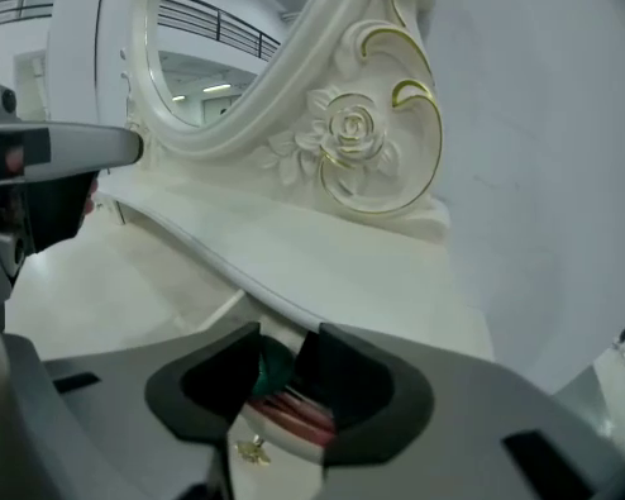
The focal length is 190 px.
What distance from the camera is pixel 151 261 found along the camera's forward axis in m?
0.244

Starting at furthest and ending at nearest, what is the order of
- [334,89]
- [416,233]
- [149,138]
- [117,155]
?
[149,138] → [416,233] → [334,89] → [117,155]

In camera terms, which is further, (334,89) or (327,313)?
(334,89)

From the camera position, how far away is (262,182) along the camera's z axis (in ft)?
0.779

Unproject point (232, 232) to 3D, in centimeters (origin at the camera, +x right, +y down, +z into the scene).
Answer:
(-7.9, -1.7, 17.6)

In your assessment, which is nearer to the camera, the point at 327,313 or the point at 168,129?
the point at 327,313

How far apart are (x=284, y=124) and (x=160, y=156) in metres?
0.312

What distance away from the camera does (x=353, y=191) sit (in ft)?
0.637

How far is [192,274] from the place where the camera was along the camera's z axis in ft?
0.796

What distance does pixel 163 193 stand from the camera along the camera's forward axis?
9.51 inches

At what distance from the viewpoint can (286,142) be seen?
19.4 cm

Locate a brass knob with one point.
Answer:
(253,452)

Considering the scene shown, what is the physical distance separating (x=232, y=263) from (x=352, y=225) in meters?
0.132

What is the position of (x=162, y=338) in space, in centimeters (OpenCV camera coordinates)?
(-15.8, 10.1, 16.2)

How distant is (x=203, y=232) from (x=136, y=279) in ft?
0.555

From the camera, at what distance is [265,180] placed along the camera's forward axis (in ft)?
0.767

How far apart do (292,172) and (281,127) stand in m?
0.054

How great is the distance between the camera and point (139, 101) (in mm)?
222
